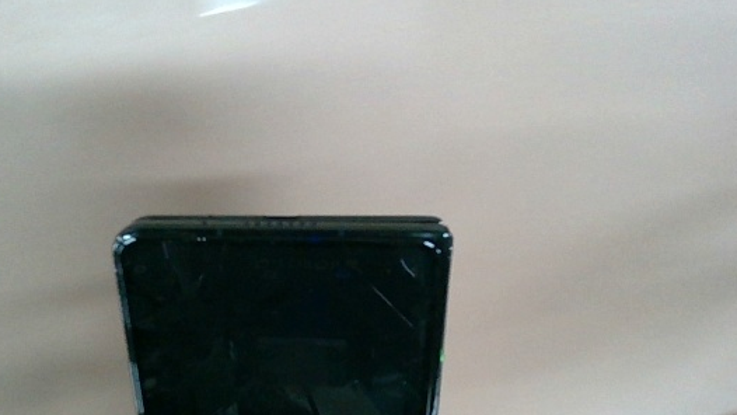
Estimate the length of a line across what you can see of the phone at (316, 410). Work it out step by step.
True size ≈ 7.0 cm
Edges: (139, 410), (435, 410)
Apparent size = 435 - 139 = 296 px
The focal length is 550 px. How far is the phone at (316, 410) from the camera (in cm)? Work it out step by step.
Distance = focal length * true size / apparent size = 550 * 7.0 / 296 = 13.0 cm
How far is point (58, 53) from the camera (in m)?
0.219
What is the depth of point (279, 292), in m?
0.117
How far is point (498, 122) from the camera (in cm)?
28.8
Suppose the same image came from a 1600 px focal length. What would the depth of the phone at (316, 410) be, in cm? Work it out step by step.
Distance = focal length * true size / apparent size = 1600 * 7.0 / 296 = 37.8 cm
